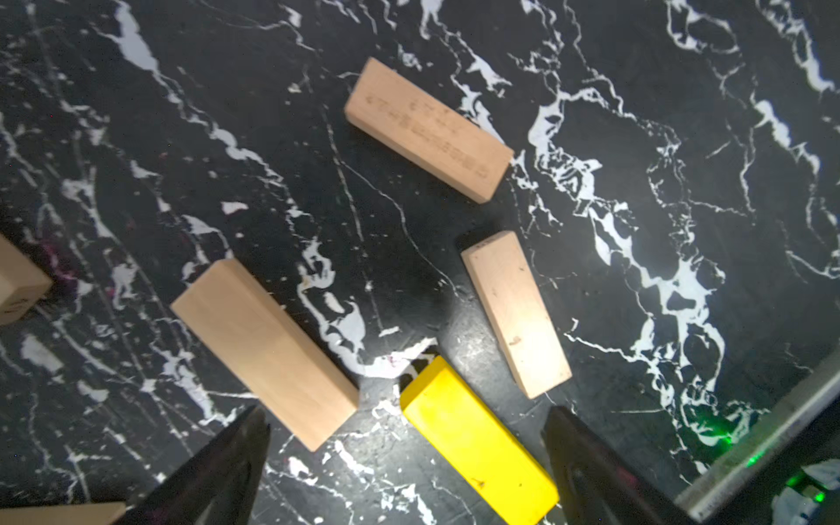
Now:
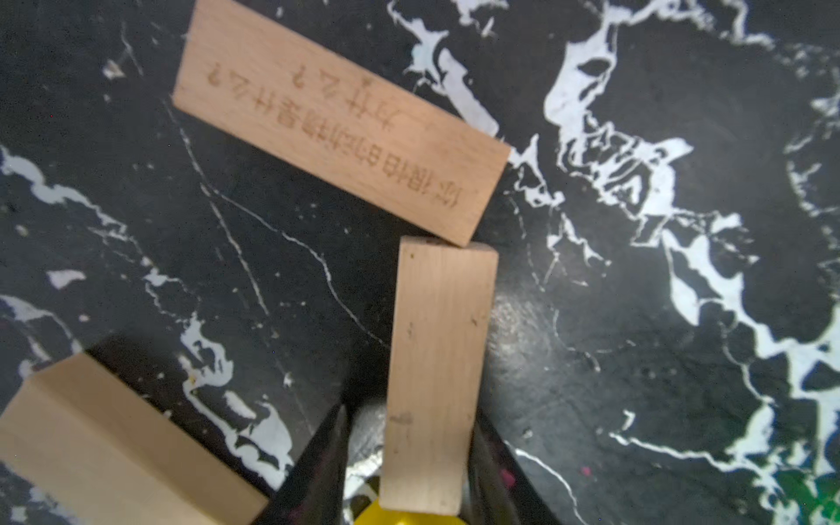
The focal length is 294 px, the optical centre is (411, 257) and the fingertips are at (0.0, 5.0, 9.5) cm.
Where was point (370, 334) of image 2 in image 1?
[425, 258]
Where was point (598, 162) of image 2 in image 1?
[555, 167]
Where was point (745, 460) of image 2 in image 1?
[641, 354]
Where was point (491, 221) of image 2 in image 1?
[499, 194]
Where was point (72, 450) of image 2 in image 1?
[232, 315]
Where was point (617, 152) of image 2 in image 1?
[565, 163]
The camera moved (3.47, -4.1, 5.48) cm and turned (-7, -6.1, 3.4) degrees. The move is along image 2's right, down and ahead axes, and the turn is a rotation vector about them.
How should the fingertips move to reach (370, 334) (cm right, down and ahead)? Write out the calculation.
Same point in image 1: (425, 258)
Lens distortion: small
Without the rotation = (425, 258) rotated by (7, 6.1, -3.4) degrees = (456, 220)
Parallax in y = 220 - 334 = -114 px
Pixels from centre = 220 - 257 = -37 px
Depth = (focal length * move down - pixels from centre * move ahead) / parallax = (294 * (-4.1) - (-37) * 5.48) / (-114) = (-1205.4 - (-202.76)) / (-114) = -1002.64 / (-114) = 8.8 cm
Right of the camera = (x - centre x) * depth / focal length = (370 - 411) * 8.8 / 294 = -1.2 cm
Down from the camera = (y - centre y) * depth / focal length = (334 - 257) * 8.8 / 294 = 2.3 cm
From the fingertips = (right, down, depth) - fingertips = (-1.2, 2.3, 8.8) - (0.0, 5.0, 9.5) = (-1.2, -2.7, -0.7) cm
Between the fingers? no
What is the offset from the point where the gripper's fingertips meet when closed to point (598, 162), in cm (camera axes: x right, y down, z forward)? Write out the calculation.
Same point in image 1: (555, 167)
Lens distortion: small, but non-square pixels can throw off triangulation
Depth by eye ≈ 8.1 cm
Right of the camera = (x - centre x) * depth / focal length = (598 - 411) * 8.1 / 294 = 5.2 cm
Down from the camera = (y - centre y) * depth / focal length = (162 - 257) * 8.1 / 294 = -2.6 cm
From the fingertips = (right, down, depth) - fingertips = (5.2, -2.6, 8.1) - (0.0, 5.0, 9.5) = (5.2, -7.6, -1.4) cm
Between the fingers? no
